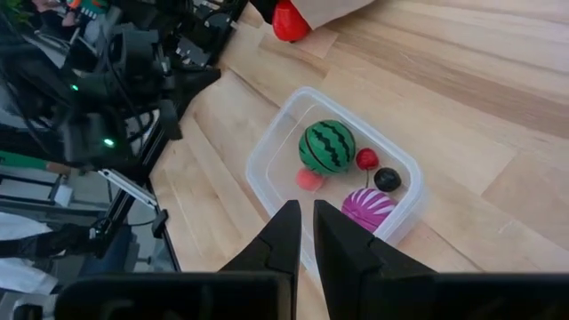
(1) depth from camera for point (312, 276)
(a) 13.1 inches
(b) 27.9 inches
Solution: a
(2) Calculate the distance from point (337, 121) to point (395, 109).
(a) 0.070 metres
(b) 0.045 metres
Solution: a
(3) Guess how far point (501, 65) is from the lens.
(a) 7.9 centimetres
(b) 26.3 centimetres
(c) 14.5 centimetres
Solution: b
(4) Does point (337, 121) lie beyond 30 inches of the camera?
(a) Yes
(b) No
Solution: b
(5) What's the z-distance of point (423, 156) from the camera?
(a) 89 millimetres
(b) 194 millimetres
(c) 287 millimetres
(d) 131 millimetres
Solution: c
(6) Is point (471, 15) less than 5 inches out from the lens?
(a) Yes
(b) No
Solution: b
